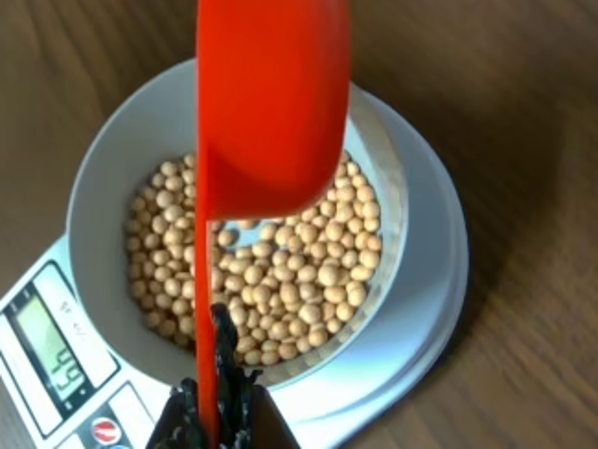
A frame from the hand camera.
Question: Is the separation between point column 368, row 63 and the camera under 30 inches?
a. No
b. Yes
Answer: b

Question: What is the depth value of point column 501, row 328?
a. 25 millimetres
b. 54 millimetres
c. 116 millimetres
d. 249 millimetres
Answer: d

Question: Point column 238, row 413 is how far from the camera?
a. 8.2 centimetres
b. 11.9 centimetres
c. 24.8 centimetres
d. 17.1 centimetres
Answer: a

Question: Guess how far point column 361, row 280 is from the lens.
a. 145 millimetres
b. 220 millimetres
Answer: b

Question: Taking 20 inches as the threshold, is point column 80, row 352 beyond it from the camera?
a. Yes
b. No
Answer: b

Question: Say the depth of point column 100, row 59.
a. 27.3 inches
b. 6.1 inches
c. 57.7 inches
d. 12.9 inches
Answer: d

